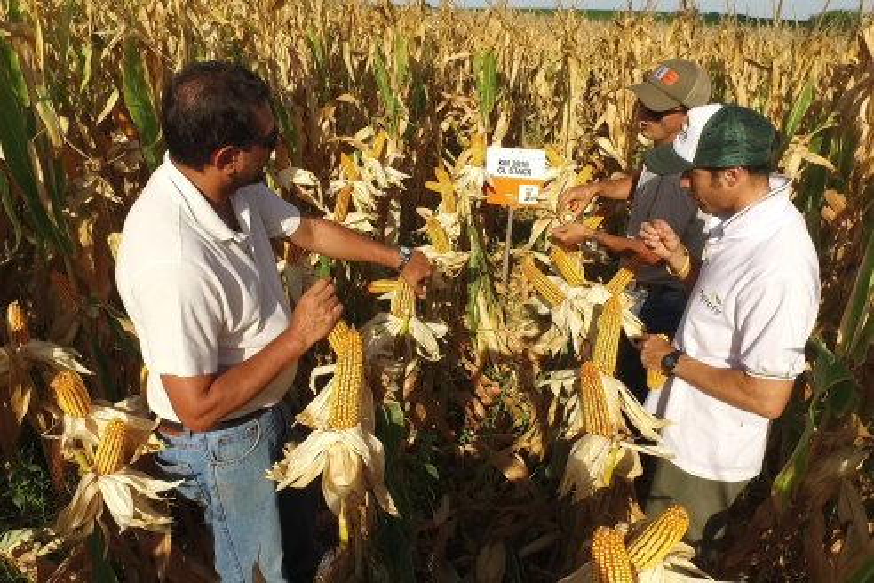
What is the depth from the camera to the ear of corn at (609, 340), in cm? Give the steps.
Edges: (614, 295), (602, 373)
Real span across the line of sight ≈ 26.3 cm
Span in the image = √((614 − 602)² + (373 − 295)²) = 79 px
Focal length ≈ 660 px
Distance from the camera = focal length × real span / span in the image = 660 × 26.3 / 79 = 219.7 cm
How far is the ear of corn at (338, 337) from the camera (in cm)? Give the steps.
Edges: (346, 323), (330, 348)
Real span across the line of sight ≈ 9.2 cm
Span in the image = √((346 − 330)² + (348 − 323)²) = 30 px
Distance from the camera = focal length × real span / span in the image = 660 × 9.2 / 30 = 202.4 cm
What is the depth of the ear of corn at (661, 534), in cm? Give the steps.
Edges: (631, 565), (686, 512)
Real span across the line of sight ≈ 16.8 cm
Span in the image = √((686 − 631)² + (565 − 512)²) = 76 px
Distance from the camera = focal length × real span / span in the image = 660 × 16.8 / 76 = 145.9 cm
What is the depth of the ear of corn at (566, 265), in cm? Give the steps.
Edges: (559, 246), (575, 285)
Real span across the line of sight ≈ 19.0 cm
Span in the image = √((575 − 559)² + (285 − 246)²) = 42 px
Distance from the camera = focal length × real span / span in the image = 660 × 19.0 / 42 = 298.6 cm
